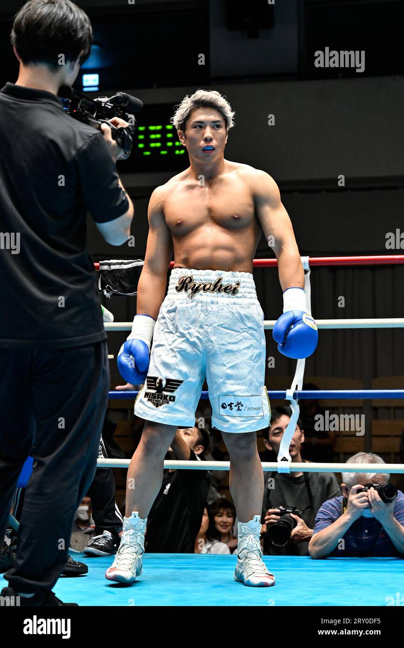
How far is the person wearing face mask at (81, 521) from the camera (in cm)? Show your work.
Edges: (88, 497), (76, 554)
Real size ≈ 28.2 cm
Size in the image = √((88 − 76)² + (554 − 497)²) = 58 px
Focal length ≈ 710 px
Distance from the camera = focal length × real size / size in the image = 710 × 28.2 / 58 = 345.2 cm
